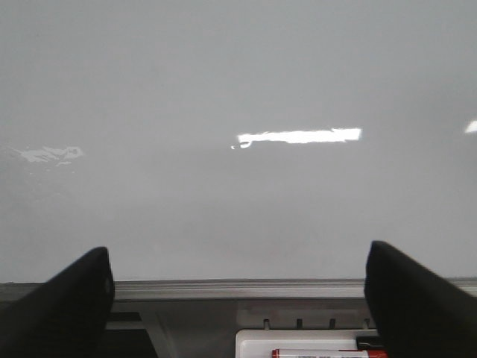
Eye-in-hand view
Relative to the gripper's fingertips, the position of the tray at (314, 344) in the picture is lower.
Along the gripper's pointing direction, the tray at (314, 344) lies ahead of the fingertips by 9.8 in.
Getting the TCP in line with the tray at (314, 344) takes 3.6 in to the right and 11.4 in down.
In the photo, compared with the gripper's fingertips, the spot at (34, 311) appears lower.
